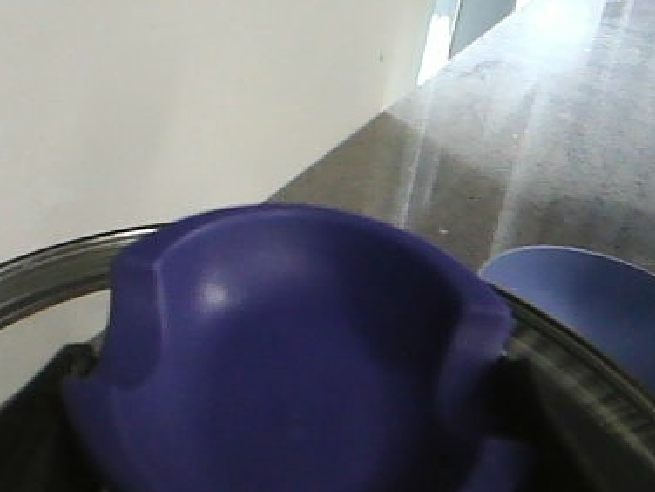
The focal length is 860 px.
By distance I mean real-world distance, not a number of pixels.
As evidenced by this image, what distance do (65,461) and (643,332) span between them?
1.653ft

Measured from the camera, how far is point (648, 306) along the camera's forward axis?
0.546m

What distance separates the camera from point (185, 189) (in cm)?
53.8

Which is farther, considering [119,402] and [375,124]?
[375,124]

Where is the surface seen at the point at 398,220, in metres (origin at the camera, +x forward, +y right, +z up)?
(0.676, 0.055, 0.020)

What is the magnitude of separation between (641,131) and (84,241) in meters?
0.840

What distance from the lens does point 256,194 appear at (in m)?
0.646

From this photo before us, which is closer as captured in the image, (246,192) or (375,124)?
(246,192)

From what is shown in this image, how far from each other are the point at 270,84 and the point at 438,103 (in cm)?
34.1

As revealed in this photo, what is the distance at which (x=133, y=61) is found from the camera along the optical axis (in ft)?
1.436

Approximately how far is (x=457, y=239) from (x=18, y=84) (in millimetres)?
386

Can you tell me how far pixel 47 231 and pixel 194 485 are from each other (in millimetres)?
345

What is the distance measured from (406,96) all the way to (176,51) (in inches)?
18.00

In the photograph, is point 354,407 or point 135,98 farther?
point 135,98

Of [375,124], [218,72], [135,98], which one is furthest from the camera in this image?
[375,124]

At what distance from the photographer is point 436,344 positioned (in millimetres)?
123

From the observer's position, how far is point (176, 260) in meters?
0.124

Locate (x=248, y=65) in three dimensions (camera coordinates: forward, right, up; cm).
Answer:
(55.5, -5.2, 11.8)

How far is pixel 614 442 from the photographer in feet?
0.305

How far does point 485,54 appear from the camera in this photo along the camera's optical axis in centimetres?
106.1

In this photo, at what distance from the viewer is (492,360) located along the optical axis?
114 millimetres

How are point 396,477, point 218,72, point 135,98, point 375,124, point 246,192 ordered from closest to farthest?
point 396,477 < point 135,98 < point 218,72 < point 246,192 < point 375,124

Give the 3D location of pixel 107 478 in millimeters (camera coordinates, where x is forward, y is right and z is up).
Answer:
(93, -23, -24)
